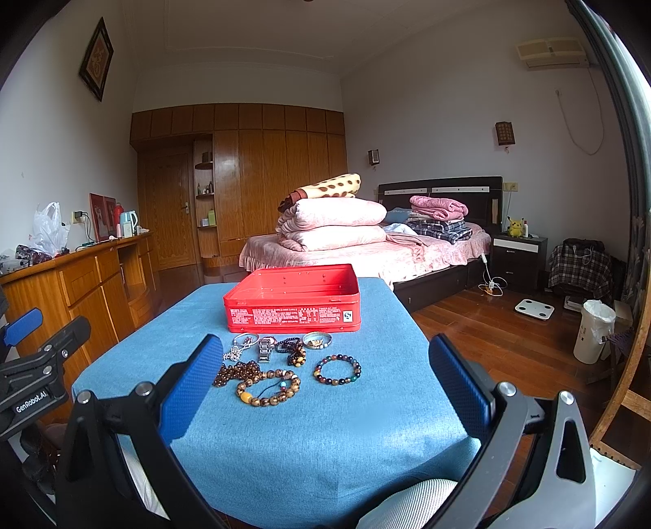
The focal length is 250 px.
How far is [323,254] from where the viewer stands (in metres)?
1.41

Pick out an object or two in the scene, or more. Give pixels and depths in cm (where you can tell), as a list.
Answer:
- white bin [592, 332]
- cushion [407, 505]
- blue-clothed table [317, 440]: 20.4 cm
- scale [534, 309]: 131.0 cm
- multicolour bead bracelet [337, 369]
- small dish [317, 340]: 40.1 cm

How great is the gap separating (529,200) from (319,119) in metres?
3.52

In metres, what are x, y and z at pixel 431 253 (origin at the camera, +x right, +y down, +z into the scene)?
(0.725, -0.092, 1.626)

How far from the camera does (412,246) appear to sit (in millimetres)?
1591

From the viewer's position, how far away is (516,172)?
179.8 centimetres

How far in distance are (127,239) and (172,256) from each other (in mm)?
2524

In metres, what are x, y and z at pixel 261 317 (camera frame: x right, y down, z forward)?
(-0.113, 0.088, 0.423)

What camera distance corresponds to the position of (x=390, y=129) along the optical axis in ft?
10.35

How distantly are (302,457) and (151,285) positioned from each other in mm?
2475

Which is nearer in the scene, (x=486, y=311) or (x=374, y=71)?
(x=486, y=311)

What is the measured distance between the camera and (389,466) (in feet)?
0.56

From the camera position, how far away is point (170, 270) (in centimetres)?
351.2

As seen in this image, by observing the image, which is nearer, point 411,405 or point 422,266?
point 411,405

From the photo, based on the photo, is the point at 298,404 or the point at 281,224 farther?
the point at 281,224

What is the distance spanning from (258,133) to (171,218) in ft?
6.42

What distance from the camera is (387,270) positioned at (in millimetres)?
1435

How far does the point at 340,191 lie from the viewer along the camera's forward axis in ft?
5.08
